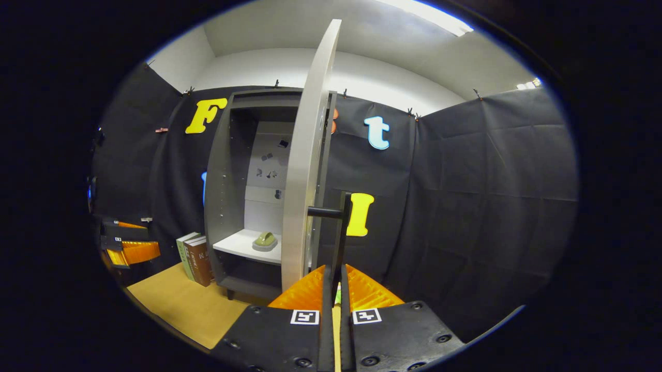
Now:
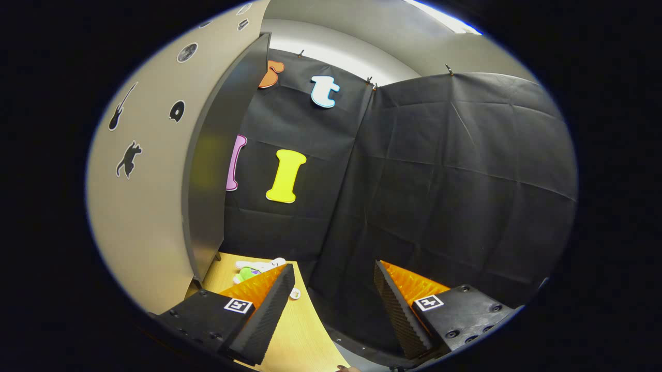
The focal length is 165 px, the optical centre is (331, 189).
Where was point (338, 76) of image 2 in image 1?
[384, 114]
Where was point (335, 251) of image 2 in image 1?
[400, 272]
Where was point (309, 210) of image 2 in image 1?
[377, 239]
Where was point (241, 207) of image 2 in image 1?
[322, 242]
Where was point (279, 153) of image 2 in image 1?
[352, 197]
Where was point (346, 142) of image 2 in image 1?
[403, 177]
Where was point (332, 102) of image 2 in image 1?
[386, 143]
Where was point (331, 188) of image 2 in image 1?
[395, 218]
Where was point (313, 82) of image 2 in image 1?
[367, 126]
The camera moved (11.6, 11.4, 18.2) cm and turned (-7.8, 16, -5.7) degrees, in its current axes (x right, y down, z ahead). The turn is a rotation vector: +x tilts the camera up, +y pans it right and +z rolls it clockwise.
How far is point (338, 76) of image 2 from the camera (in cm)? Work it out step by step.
Match in image 1: (384, 114)
Lens distortion: too large to triangulate
Estimated depth: about 86.4 cm
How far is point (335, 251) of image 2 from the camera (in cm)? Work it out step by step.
Match in image 1: (400, 272)
Lens distortion: too large to triangulate
Estimated depth: about 101.5 cm
